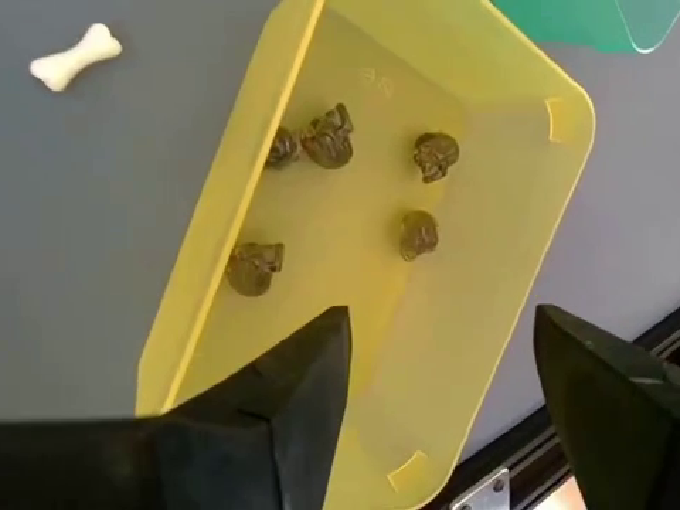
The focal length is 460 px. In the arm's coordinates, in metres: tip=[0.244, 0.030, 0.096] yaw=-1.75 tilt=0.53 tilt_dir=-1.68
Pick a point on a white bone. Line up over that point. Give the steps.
White bone: at (75, 58)
Going straight down, the gripper lands at: (301, 228)
Error right in the image ≈ -0.069 m
Error up in the image ≈ 0.065 m
Image right, in the arm's axes = (cos(yaw), sin(yaw)) = (cos(-1.75), sin(-1.75)) = (-0.178, -0.984)
Image up, in the arm's axes = (-sin(yaw), cos(yaw)) = (0.984, -0.178)
Move = error right × image right + error up × image up = -0.069 × (-0.178, -0.984) + 0.065 × (0.984, -0.178) = (0.076, 0.056) m
Goal = tip + move = (0.244, 0.030) + (0.076, 0.056) = (0.320, 0.086) m
Length of the move = √(0.076² + 0.056²) = 0.094 m
Already lined up (within 0.02 m)? 0.094 ≥ 0.02, so no
